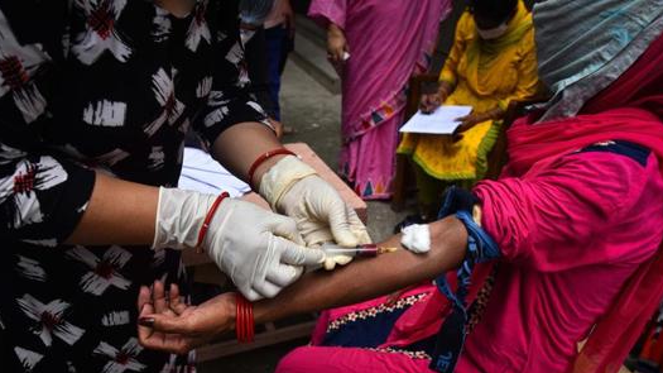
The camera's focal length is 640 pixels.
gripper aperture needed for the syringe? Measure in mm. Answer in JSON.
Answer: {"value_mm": 12}
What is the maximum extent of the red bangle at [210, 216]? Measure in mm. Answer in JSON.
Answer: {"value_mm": 65}
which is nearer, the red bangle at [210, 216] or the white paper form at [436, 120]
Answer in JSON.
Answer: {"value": "red bangle"}
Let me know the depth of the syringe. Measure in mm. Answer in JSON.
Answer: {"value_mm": 762}
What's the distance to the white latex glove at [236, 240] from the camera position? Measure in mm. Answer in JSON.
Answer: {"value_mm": 675}
